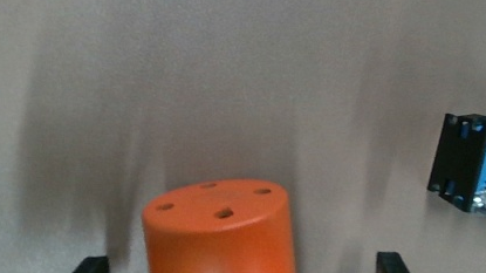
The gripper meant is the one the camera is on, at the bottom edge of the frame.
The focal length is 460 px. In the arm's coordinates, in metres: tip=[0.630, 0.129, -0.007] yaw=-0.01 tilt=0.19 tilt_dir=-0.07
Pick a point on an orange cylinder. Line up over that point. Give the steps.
Orange cylinder: at (219, 243)
Spot straight below the gripper: (245, 264)
Offset right in the picture ≈ -0.011 m
Offset up in the picture ≈ 0.025 m
Picture right, in the arm's axes = (cos(yaw), sin(yaw)) = (cos(-0.01), sin(-0.01)) = (1.000, -0.010)
Picture up, in the arm's axes = (-sin(yaw), cos(yaw)) = (0.010, 1.000)
Move = offset right × picture right + offset up × picture up = -0.011 × (1.000, -0.010) + 0.025 × (0.010, 1.000) = (-0.011, 0.025) m
New position = tip + move = (0.630, 0.129) + (-0.011, 0.025) = (0.619, 0.154) m
Distance to move = √((-0.011)² + 0.025²) = 0.027 m
Already lined up (within 0.02 m)? 0.027 ≥ 0.02, so no
